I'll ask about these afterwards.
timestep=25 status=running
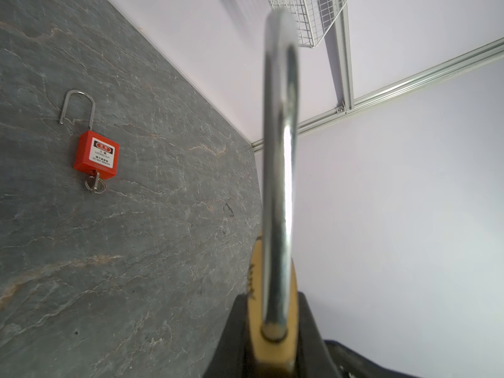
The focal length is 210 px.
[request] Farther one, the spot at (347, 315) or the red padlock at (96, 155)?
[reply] spot at (347, 315)
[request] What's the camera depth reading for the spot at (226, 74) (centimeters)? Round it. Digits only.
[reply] 59
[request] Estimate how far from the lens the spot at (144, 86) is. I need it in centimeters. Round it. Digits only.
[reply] 40
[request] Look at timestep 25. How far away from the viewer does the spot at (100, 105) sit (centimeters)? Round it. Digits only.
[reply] 32
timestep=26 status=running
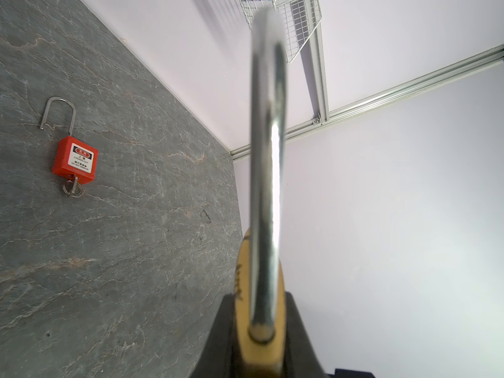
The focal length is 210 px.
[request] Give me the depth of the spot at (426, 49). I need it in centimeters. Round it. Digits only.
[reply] 62
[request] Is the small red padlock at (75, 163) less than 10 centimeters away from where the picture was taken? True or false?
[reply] False
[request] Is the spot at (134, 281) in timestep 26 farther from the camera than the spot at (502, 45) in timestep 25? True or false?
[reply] False
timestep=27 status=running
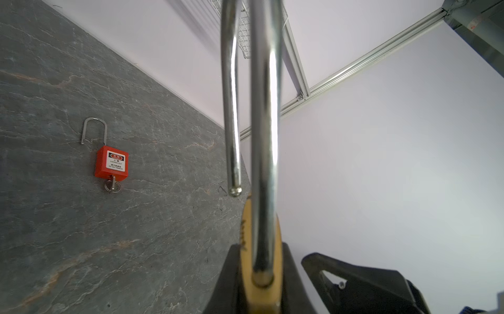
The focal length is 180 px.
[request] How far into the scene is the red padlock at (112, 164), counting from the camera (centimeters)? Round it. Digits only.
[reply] 28
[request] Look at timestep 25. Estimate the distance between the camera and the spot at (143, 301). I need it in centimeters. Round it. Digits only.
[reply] 30
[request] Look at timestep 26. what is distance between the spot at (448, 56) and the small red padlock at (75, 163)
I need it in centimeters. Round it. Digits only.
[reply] 99
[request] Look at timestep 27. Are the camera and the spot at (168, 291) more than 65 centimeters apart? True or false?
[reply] False
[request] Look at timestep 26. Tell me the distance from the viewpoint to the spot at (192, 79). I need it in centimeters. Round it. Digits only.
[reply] 58
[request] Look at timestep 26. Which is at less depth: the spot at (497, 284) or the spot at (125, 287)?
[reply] spot at (125, 287)
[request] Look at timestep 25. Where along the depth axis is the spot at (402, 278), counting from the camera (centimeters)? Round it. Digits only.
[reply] 59
